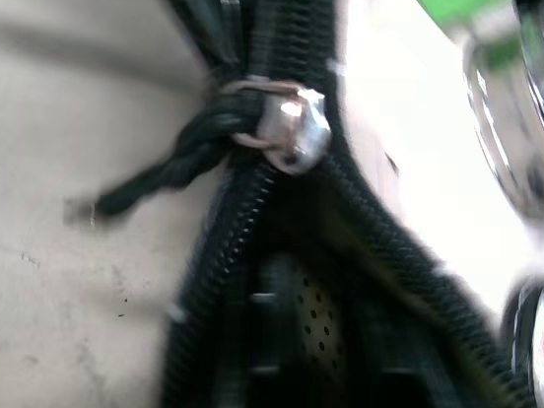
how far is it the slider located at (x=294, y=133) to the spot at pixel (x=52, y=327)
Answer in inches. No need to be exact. 4 inches.
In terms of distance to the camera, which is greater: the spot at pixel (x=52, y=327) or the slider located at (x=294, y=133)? The spot at pixel (x=52, y=327).
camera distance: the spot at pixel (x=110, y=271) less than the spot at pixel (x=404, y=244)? No.
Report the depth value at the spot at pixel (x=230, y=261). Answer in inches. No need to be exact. 3 inches.
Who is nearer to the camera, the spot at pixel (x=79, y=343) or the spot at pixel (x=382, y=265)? The spot at pixel (x=382, y=265).
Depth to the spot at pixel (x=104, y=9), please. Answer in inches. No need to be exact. 6 inches.
